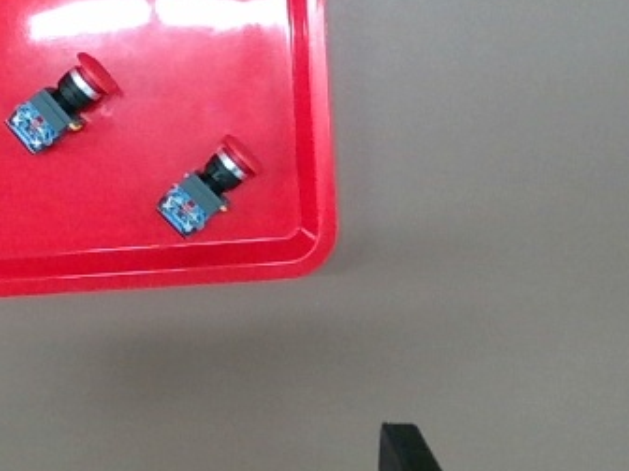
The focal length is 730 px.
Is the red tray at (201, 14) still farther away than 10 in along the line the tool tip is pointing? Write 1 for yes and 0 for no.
1

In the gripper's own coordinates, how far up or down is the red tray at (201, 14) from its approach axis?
5.5 in up

